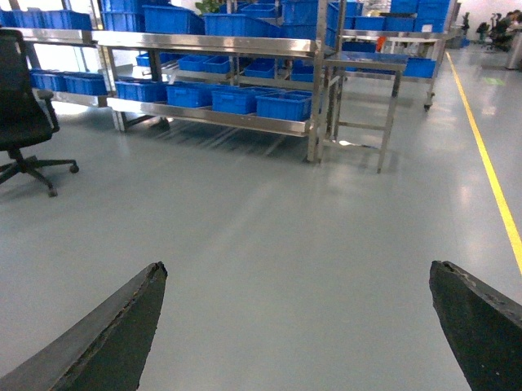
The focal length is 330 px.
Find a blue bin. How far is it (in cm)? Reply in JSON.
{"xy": [290, 106], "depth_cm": 230.1}
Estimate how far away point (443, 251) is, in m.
1.663
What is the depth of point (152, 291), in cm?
8.7
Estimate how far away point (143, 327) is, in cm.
8.4
